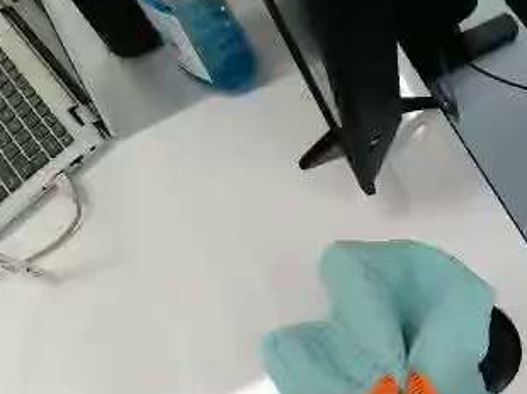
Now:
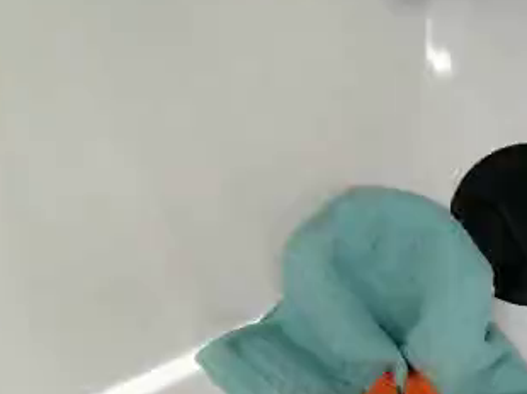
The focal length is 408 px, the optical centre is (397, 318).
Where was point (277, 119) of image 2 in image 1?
[315, 287]
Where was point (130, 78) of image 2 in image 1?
[224, 261]
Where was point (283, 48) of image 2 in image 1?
[318, 244]
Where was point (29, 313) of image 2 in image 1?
out of view
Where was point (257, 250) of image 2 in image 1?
hidden
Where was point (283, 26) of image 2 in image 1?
[318, 230]
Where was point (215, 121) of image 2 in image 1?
[277, 288]
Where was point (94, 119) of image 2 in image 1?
[201, 286]
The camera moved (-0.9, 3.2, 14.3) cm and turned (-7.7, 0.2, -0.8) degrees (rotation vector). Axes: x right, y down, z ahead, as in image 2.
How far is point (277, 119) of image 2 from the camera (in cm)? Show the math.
Match in image 1: (315, 287)
Lens distortion: small
Corrected for the turn = (315, 287) rotated by (7.7, -0.2, 0.8) degrees = (313, 230)
Disparity in y = 230 - 119 = 111 px
Pixels from centre = 230 - 318 = -88 px
Depth = (focal length · move down - pixels from centre · move ahead) / disparity = (408 · 3.2 - (-88) · 14.3) / 111 = (1305.6 - (-1258.4)) / 111 = 2564 / 111 = 23.1 cm
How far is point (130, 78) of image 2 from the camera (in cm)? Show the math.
Match in image 1: (224, 261)
Lens distortion: small
Corrected for the turn = (224, 261) rotated by (7.7, -0.2, 0.8) degrees = (219, 201)
Disparity in y = 201 - 78 = 123 px
Pixels from centre = 201 - 318 = -117 px
Depth = (focal length · move down - pixels from centre · move ahead) / disparity = (408 · 3.2 - (-117) · 14.3) / 123 = (1305.6 - (-1673.1)) / 123 = 2978.7 / 123 = 24.2 cm
